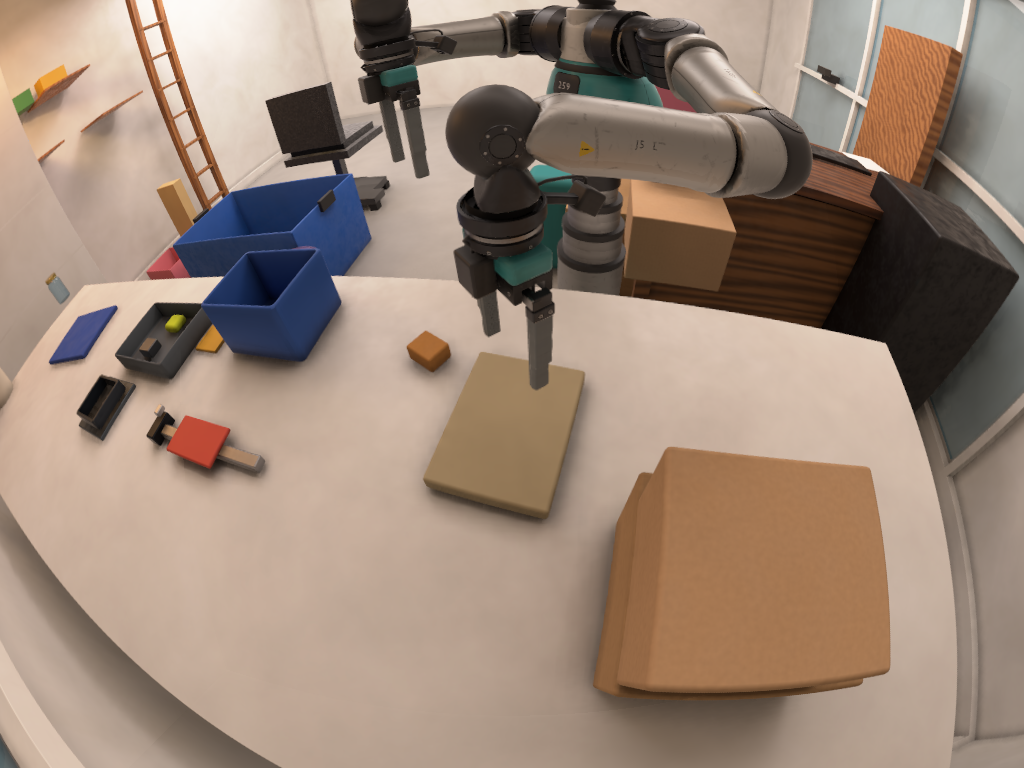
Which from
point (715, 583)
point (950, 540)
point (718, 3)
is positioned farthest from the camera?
point (718, 3)

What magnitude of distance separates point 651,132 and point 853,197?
1365mm

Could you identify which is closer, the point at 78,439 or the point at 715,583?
the point at 715,583

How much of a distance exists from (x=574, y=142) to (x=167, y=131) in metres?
3.876

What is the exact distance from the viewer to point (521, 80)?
144.92 inches

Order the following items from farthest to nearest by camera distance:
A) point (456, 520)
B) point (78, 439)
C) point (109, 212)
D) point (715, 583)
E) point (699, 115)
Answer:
1. point (109, 212)
2. point (78, 439)
3. point (456, 520)
4. point (699, 115)
5. point (715, 583)

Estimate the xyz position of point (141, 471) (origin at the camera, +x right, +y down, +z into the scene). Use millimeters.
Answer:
(-669, 158, 544)

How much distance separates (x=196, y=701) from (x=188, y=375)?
1.993 ft

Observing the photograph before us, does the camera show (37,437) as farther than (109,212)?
No

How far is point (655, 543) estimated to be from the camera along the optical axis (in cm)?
24.6

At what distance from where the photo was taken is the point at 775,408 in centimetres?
55.6

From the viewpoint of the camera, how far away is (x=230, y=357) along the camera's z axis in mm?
698

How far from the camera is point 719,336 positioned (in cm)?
65.2

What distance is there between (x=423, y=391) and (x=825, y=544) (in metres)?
0.537

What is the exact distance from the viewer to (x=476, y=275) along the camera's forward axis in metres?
0.320

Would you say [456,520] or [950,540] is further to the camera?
[950,540]

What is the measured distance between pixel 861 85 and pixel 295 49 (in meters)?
5.144

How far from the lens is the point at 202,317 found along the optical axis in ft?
2.416

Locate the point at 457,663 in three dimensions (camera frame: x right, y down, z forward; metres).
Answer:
(-0.059, 0.302, 0.384)

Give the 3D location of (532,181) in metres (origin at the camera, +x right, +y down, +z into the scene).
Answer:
(0.014, -0.141, 0.272)

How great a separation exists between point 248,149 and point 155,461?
4.011 m

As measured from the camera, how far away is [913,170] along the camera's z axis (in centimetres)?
103.1

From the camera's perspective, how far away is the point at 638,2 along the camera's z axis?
8.981ft
